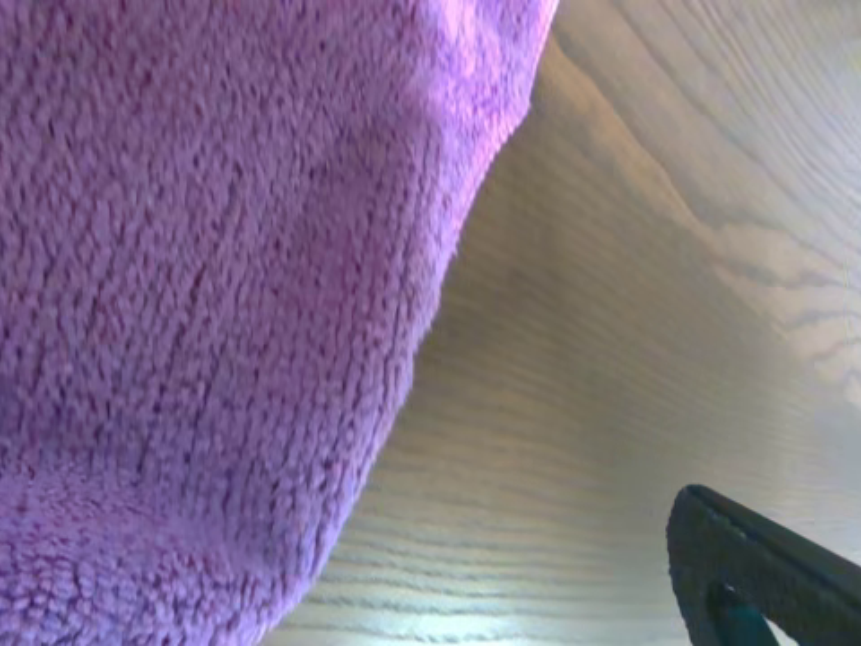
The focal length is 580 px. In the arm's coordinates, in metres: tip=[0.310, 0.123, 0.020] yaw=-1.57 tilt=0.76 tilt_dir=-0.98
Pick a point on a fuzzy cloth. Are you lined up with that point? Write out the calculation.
Fuzzy cloth: pixel (142, 187)
Going straight down, the gripper lands at: (326, 507)
Offset right in the picture: about -0.030 m
Offset up in the picture: about 0.056 m
Picture right, in the arm's axes = (cos(yaw), sin(yaw)) = (cos(-1.57), sin(-1.57)) = (0.001, -1.000)
Picture up, in the arm's axes = (-sin(yaw), cos(yaw)) = (1.000, 0.001)
Move = offset right * picture right + offset up * picture up = -0.030 * (0.001, -1.000) + 0.056 * (1.000, 0.001) = (0.056, 0.030) m
Goal = tip + move = (0.310, 0.123) + (0.056, 0.030) = (0.366, 0.153) m
Distance to move = sqrt(0.056^2 + 0.030^2) = 0.064 m
Lined up (within 0.02 m)? 0.064 >= 0.02, so no
